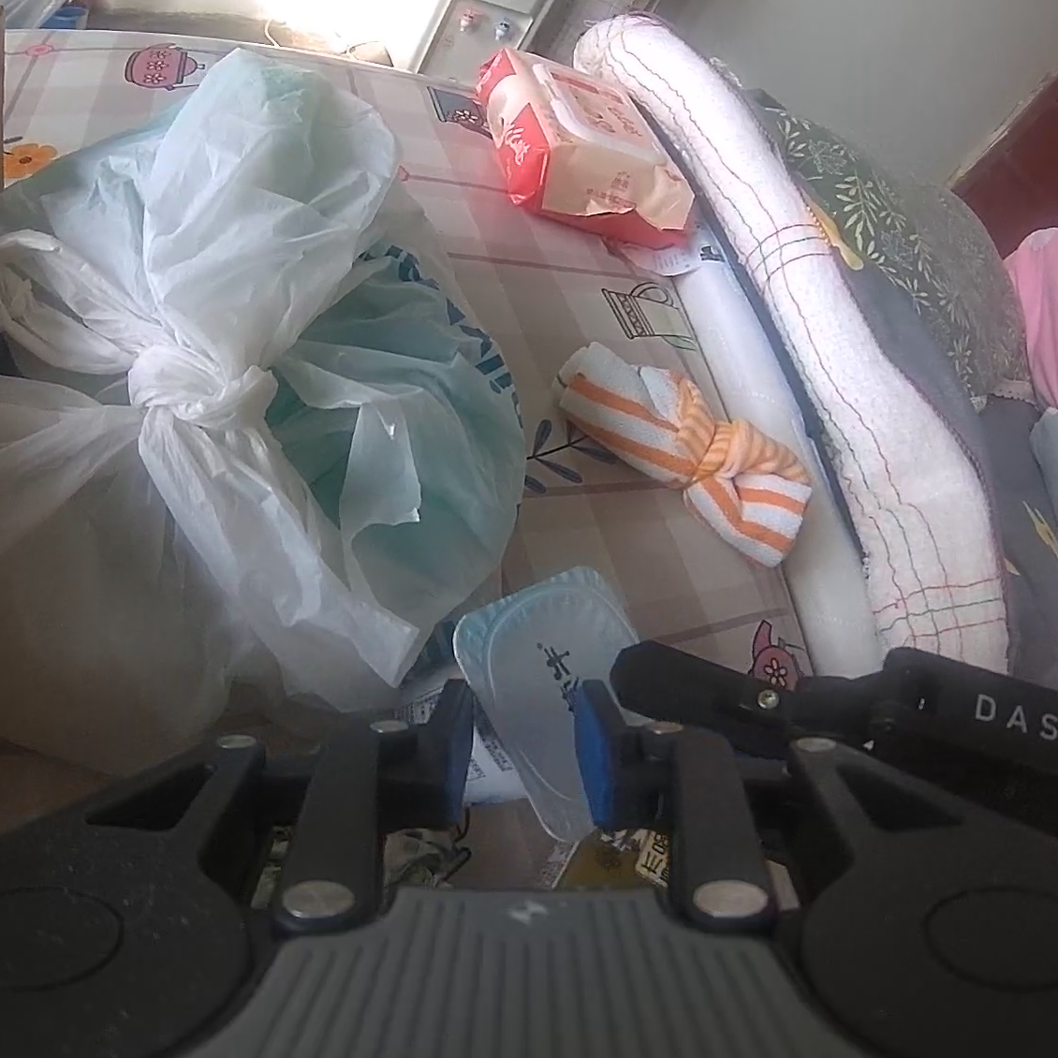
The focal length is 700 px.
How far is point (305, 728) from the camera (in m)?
0.194
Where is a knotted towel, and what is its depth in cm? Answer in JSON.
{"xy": [744, 483], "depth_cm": 30.6}
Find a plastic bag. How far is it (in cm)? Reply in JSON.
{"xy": [115, 551], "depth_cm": 13.7}
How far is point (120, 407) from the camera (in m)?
0.135
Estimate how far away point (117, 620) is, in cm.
14.0
